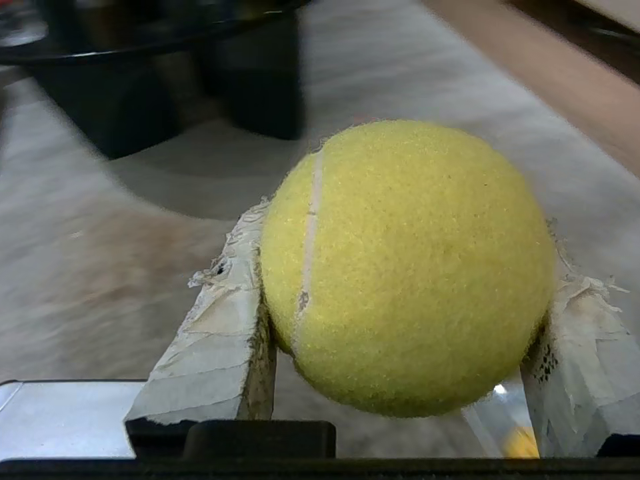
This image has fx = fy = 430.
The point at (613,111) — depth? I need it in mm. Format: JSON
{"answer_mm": 1106}
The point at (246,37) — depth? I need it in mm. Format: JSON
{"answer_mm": 963}
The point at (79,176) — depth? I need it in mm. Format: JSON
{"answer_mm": 1204}
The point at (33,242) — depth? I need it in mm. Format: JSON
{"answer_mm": 1061}
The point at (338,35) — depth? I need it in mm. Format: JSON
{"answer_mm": 1572}
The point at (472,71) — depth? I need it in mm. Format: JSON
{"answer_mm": 1325}
